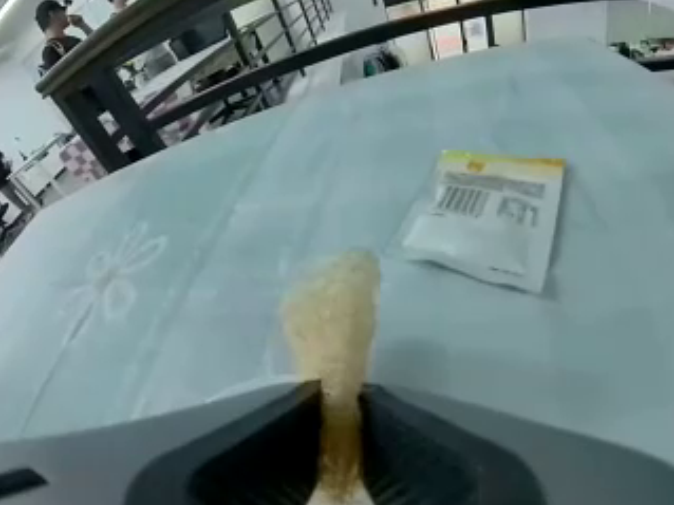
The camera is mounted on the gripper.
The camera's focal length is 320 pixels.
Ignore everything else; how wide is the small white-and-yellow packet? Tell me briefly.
Probably around 8.7 cm.
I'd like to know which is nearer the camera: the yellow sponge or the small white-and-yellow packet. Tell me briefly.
Should be the yellow sponge.
